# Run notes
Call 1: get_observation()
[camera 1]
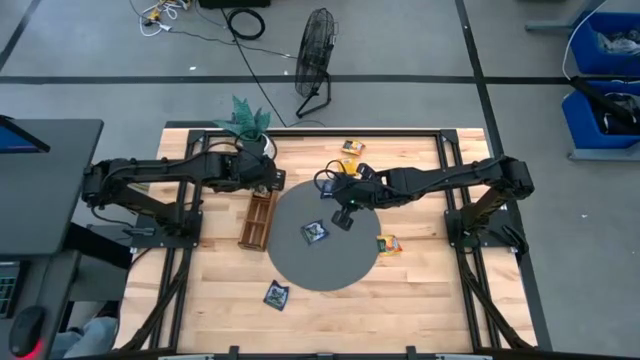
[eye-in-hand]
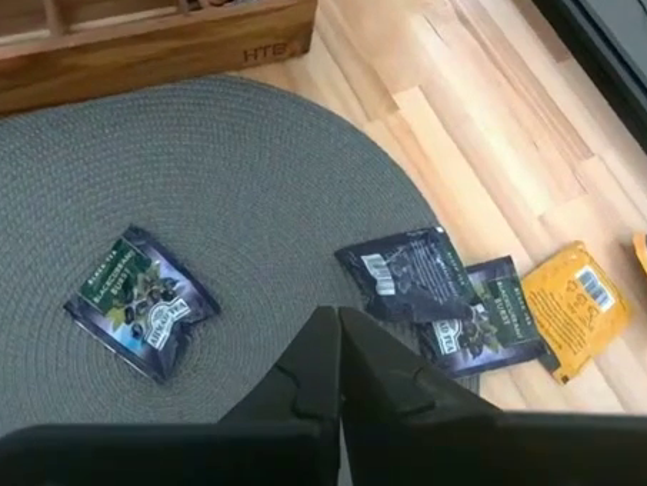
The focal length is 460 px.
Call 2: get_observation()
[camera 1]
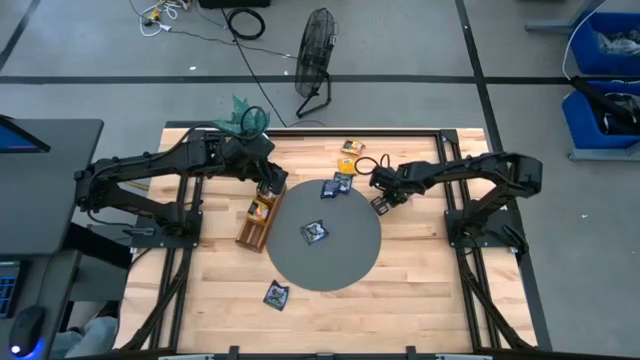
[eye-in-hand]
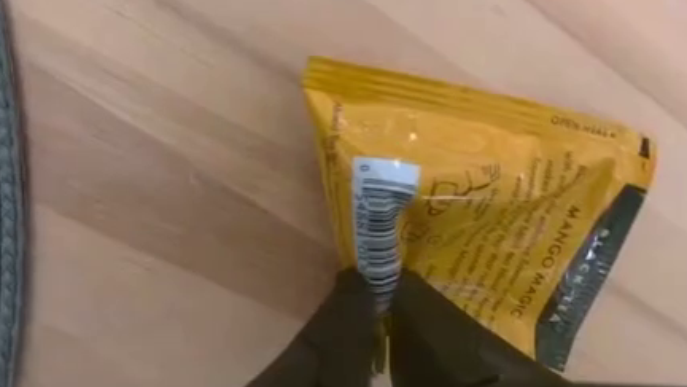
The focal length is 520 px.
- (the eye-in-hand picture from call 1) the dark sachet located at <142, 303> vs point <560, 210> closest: dark sachet located at <142, 303>
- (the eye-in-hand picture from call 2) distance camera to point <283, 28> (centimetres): 9.7
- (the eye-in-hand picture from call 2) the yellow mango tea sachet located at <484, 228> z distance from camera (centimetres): 9.8
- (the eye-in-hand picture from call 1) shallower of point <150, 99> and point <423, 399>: point <423, 399>
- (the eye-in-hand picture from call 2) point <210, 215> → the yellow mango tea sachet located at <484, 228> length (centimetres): 5.3
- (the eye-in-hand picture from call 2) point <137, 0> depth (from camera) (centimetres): 9.4
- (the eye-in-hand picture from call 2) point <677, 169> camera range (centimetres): 11.0
